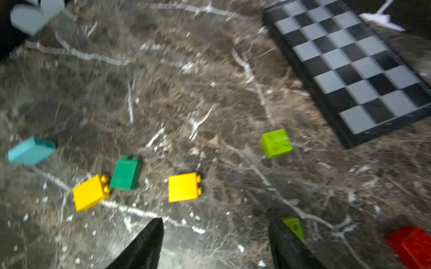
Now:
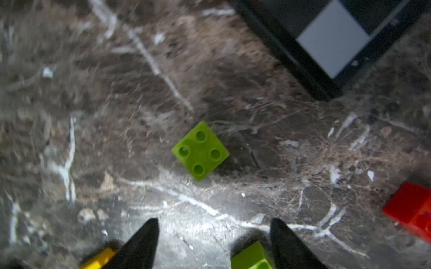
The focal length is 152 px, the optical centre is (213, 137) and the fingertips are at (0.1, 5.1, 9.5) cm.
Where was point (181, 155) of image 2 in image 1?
[267, 137]
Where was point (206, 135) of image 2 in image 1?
[284, 134]
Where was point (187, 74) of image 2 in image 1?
[277, 110]
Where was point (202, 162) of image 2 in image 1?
[278, 146]
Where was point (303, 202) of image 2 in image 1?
[327, 205]
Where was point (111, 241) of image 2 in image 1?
[198, 171]
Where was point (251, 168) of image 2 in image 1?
[298, 168]
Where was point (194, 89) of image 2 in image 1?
[279, 117]
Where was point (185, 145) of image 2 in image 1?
[271, 134]
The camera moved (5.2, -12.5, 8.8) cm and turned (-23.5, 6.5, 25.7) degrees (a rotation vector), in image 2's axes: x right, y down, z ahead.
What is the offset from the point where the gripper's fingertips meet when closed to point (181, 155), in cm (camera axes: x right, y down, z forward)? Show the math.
In image 1: (267, 137)
Lens distortion: small
Without the rotation = (267, 137) rotated by (23.5, -6.5, -25.7) degrees = (233, 51)
Disparity in y = 51 - 155 = -104 px
Pixels from centre = 51 - 137 = -86 px
Depth = (focal length * move down - pixels from centre * move ahead) / disparity = (152 * (-12.5) - (-86) * 8.8) / (-104) = (-1900 - (-756.8)) / (-104) = -1143.2 / (-104) = 11.0 cm
Right of the camera = (x - centre x) * depth / focal length = (181 - 213) * 11.0 / 152 = -2.3 cm
Down from the camera = (y - centre y) * depth / focal length = (155 - 137) * 11.0 / 152 = 1.3 cm
Offset = (right, down, depth) - fingertips = (-2.3, 1.3, 11.0) - (0.1, 5.1, 9.5) = (-2.4, -3.8, 1.5) cm
Between the fingers? no
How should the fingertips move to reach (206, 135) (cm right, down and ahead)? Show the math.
In image 1: (284, 134)
Lens distortion: small
Without the rotation = (284, 134) rotated by (23.5, -6.5, -25.7) degrees = (249, 40)
Disparity in y = 40 - 135 = -95 px
Pixels from centre = 40 - 137 = -97 px
Depth = (focal length * move down - pixels from centre * move ahead) / disparity = (152 * (-12.5) - (-97) * 8.8) / (-95) = (-1900 - (-853.6)) / (-95) = -1046.4 / (-95) = 11.0 cm
Right of the camera = (x - centre x) * depth / focal length = (206 - 213) * 11.0 / 152 = -0.5 cm
Down from the camera = (y - centre y) * depth / focal length = (135 - 137) * 11.0 / 152 = -0.1 cm
Offset = (right, down, depth) - fingertips = (-0.5, -0.1, 11.0) - (0.1, 5.1, 9.5) = (-0.6, -5.2, 1.5) cm
Between the fingers? no
